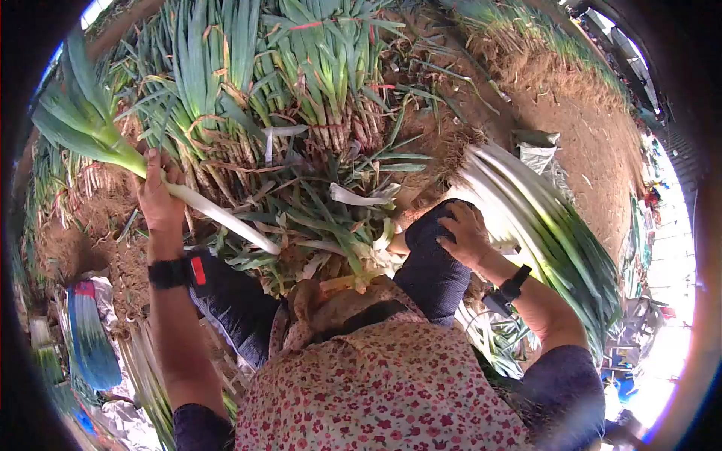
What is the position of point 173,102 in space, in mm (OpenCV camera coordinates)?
(-620, -435, 485)

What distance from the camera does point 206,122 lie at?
0.59 metres

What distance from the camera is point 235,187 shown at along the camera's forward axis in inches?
30.70

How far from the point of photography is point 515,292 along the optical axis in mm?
325

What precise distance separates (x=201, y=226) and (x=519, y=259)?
42.91 inches

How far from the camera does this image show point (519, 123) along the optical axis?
109.4cm

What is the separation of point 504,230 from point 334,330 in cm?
52.6

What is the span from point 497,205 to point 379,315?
18.19 inches

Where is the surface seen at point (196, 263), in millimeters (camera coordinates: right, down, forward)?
(-215, 41, 249)

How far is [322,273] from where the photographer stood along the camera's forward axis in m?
0.70

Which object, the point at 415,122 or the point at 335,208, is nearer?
the point at 335,208

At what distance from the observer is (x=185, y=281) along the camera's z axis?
0.815ft

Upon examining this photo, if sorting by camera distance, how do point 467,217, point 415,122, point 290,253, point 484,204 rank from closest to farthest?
point 467,217
point 484,204
point 290,253
point 415,122

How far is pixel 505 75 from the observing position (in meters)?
1.01

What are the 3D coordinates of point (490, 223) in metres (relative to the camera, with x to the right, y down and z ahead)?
(0.367, -0.025, 0.572)

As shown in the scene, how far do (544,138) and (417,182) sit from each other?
0.84 m

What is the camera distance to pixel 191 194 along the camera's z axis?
278mm

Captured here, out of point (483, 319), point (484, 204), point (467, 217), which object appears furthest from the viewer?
point (483, 319)

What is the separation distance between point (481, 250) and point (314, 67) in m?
0.65

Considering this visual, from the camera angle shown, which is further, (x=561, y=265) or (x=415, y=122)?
(x=415, y=122)

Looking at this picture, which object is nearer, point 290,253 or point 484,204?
point 484,204

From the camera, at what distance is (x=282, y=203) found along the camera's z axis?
2.429 ft

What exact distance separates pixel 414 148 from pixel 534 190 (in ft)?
1.86
